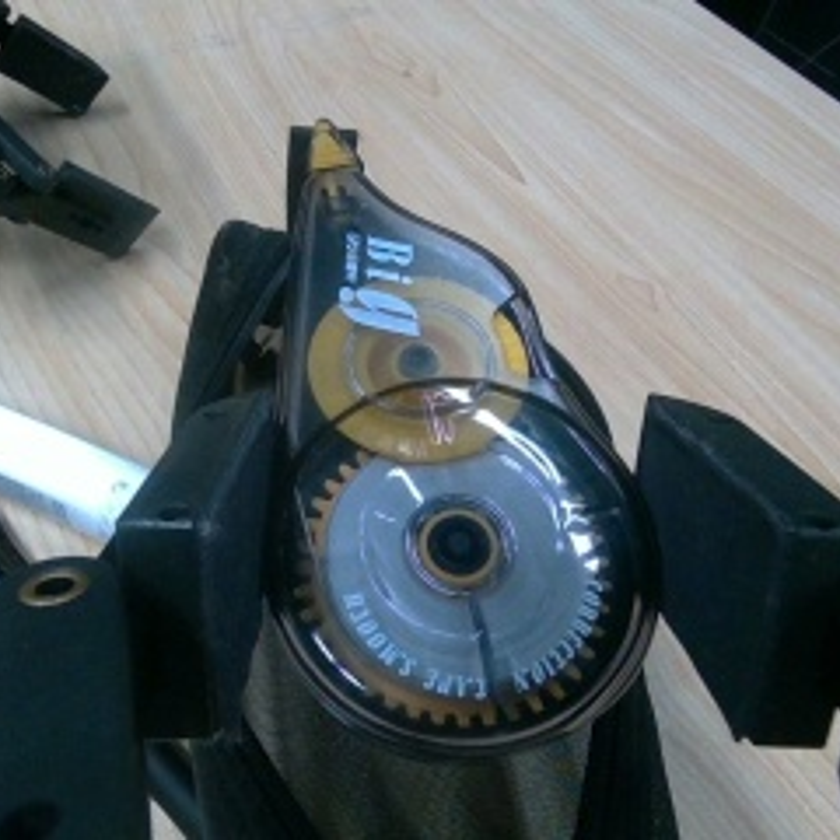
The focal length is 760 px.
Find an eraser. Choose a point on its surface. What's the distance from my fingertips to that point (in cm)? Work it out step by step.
Where the fingertips would meet: pixel (440, 463), depth ≈ 11.2 cm
Eraser: pixel (64, 477), depth ≈ 20.5 cm
Forward = object depth - fingertip depth = 20.5 - 11.2 = 9.3 cm
Right of the fingertips ≈ -9.4 cm
Down from the fingertips ≈ 0.9 cm
Straight-line distance = √(forward² + right² + down²) = √(9.3² + (-9.4)² + 0.9²) = 13.3 cm
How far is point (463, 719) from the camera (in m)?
0.081
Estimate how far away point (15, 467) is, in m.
0.207
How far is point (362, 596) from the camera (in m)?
0.084
